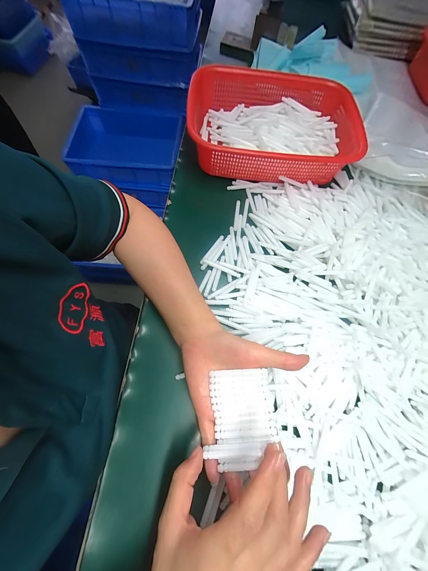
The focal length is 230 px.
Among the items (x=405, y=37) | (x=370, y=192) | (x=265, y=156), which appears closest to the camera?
(x=265, y=156)

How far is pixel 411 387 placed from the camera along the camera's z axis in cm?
29.4

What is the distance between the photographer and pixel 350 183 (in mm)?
404

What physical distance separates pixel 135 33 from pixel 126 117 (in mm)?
272

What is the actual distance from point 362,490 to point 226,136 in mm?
543

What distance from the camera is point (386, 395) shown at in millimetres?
282

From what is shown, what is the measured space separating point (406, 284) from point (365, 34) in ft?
2.08

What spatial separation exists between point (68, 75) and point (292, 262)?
5.837ft

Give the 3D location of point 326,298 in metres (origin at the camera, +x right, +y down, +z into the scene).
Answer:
(0.161, 0.019, 0.329)

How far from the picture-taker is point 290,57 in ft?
1.62

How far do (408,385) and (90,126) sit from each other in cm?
128.0

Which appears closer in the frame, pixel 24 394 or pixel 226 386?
pixel 24 394

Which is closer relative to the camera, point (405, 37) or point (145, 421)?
point (145, 421)

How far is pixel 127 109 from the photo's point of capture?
94.2cm

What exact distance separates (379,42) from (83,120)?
1.01 meters

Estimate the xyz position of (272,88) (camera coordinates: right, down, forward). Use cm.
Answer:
(11.1, -37.1, 43.4)

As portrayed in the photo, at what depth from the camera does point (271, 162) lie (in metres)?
0.36

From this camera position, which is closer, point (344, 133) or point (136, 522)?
point (136, 522)

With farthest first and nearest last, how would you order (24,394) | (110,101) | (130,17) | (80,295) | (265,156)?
(110,101), (130,17), (265,156), (80,295), (24,394)

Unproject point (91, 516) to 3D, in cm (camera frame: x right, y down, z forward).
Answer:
(-12.4, 23.4, 23.3)

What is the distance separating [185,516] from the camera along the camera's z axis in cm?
17.9

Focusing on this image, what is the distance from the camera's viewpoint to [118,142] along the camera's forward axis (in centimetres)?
101.9

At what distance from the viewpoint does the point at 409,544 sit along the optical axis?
22.8 centimetres
